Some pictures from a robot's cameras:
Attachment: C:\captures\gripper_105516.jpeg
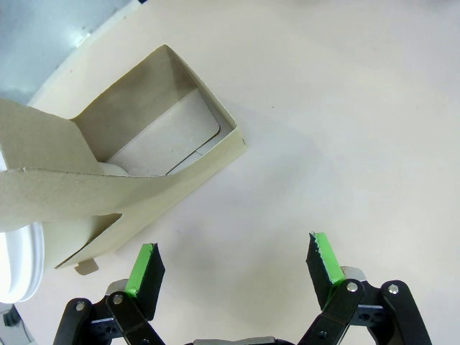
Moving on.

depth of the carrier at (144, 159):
25.8 centimeters
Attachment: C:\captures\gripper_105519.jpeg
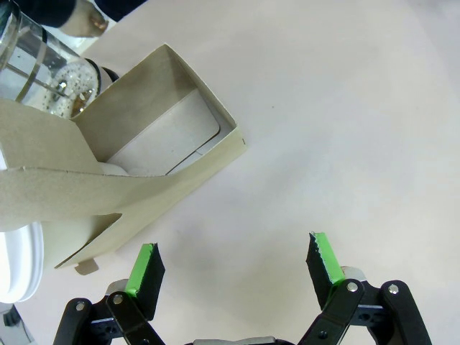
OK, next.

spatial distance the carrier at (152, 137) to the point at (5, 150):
18.2 centimeters
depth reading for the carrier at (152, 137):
25.9 centimeters
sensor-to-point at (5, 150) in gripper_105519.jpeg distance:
7.9 centimeters
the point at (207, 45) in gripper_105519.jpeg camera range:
26.1 centimeters
